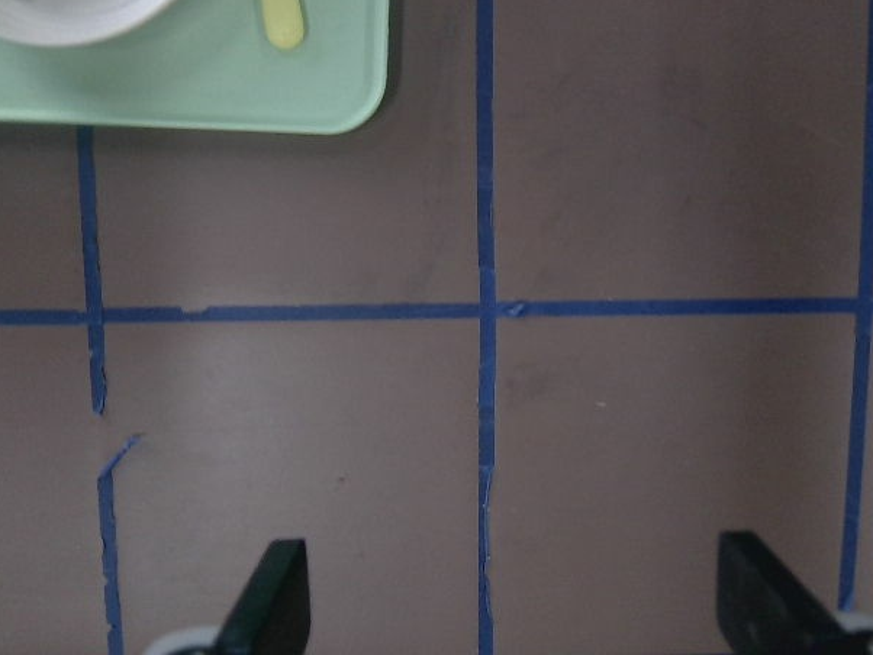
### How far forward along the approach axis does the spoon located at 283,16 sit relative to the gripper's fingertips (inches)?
10.2 in.

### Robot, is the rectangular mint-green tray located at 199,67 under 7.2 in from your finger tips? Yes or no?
No.

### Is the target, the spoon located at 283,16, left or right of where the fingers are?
Left.

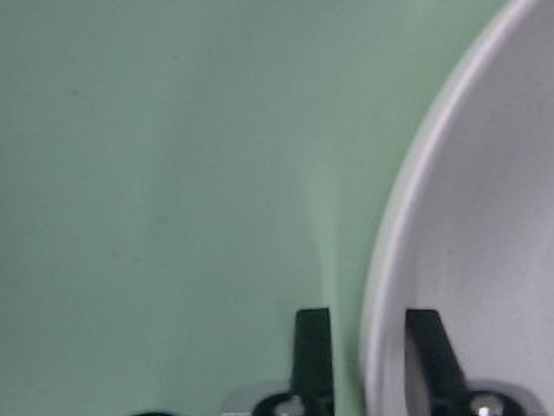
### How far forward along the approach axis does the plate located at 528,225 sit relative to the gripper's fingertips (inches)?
0.9 in.

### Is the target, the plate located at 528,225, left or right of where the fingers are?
Right.

